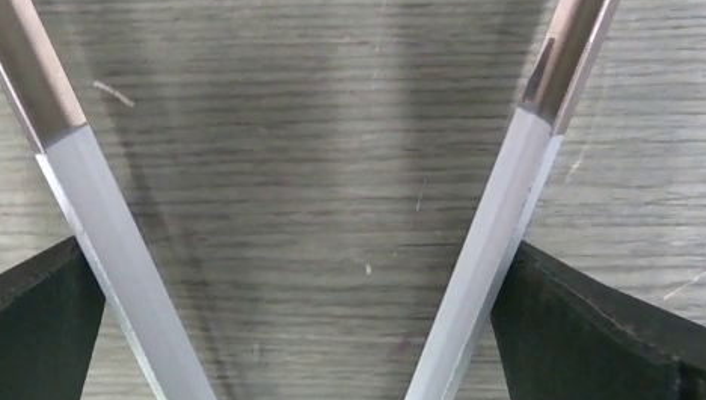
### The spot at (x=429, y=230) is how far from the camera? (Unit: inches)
6.0 in

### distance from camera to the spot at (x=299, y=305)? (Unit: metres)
0.158 m

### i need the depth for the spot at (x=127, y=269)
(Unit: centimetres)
13.6 cm

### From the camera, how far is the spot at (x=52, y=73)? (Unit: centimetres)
12.6 cm

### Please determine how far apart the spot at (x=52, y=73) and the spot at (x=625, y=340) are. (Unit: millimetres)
112 mm

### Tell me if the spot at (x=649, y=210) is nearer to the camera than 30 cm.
Yes

